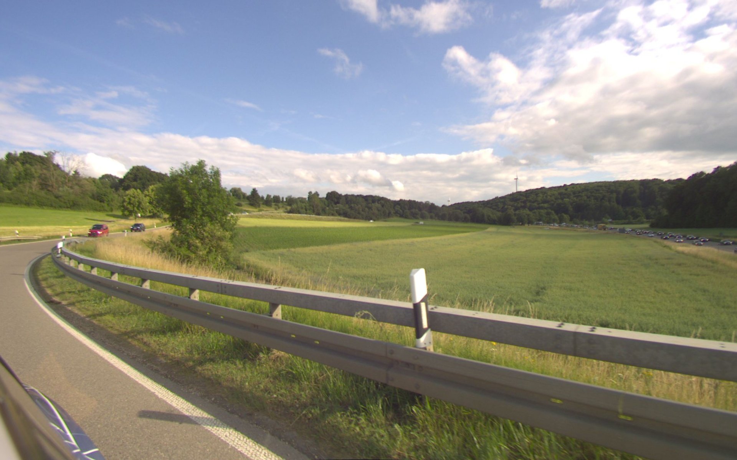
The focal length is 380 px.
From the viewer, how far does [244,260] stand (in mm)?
49393

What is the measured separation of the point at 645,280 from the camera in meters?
41.5

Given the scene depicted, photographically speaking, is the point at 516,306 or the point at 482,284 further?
the point at 482,284

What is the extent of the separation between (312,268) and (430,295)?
1915 centimetres

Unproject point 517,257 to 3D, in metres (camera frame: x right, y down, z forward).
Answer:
(31.94, 5.75, 79.24)

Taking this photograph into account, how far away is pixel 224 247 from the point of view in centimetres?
2469

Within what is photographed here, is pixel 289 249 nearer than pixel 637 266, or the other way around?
pixel 637 266

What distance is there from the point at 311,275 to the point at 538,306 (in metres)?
24.1

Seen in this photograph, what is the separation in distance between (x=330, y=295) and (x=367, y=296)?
3.11 meters

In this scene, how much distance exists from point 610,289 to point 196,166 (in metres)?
39.0

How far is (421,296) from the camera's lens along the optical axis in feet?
111

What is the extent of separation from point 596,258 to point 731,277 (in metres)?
28.5

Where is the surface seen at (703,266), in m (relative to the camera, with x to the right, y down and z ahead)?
(47.10, 5.06, 52.89)

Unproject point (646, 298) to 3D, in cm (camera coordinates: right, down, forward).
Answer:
(2424, 576, 3273)

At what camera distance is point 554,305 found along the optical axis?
2926 centimetres

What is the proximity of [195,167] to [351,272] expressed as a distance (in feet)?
82.6

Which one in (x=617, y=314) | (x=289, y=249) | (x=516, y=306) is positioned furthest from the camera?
(x=289, y=249)

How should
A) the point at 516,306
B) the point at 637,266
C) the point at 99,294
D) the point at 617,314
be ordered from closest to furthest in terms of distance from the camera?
the point at 99,294, the point at 617,314, the point at 516,306, the point at 637,266

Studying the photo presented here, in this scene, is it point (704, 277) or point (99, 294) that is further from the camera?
point (704, 277)

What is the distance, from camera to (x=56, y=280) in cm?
1214

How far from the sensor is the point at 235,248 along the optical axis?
27.7 meters

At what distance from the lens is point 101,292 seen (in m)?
8.95

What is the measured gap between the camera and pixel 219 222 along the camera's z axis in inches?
1062
